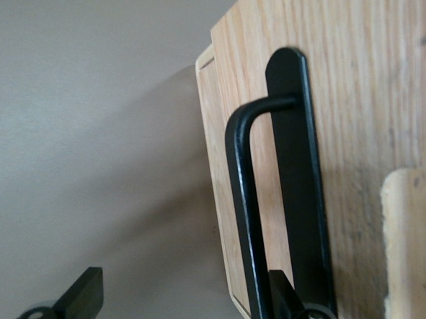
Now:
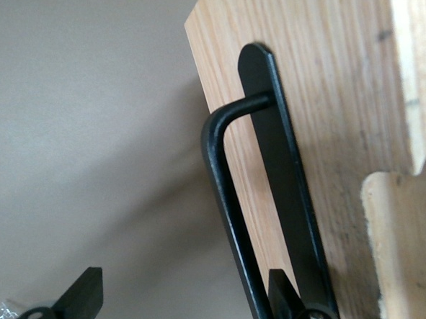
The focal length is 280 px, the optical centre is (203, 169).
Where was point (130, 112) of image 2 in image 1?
[57, 127]
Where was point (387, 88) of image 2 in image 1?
moved
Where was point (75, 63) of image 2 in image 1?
out of view
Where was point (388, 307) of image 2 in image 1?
moved
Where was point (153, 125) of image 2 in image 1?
[80, 143]
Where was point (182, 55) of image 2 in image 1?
[121, 76]
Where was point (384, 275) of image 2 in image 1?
moved
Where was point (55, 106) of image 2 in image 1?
out of view
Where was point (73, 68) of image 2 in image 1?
out of view
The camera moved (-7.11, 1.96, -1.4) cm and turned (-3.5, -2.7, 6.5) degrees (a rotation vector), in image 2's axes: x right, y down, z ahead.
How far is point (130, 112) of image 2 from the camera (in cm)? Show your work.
Same point in image 1: (57, 127)
Lens distortion: small
Without the rotation = (57, 127) rotated by (3.5, 2.7, -6.5) degrees = (67, 126)
Shift in x = 67 - 130 = -63 px
Pixels from centre = 67 - 203 = -136 px
Depth = (focal length · move right - pixels from centre · move ahead) / shift = (280 · (-7.11) - (-136) · (-1.4)) / (-63) = (-1990.8 - 190.4) / (-63) = -2181.2 / (-63) = 34.6 cm
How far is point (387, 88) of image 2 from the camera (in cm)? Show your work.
Same point in image 1: it moved, so can't triangulate
Estimated depth ≈ 7.7 cm
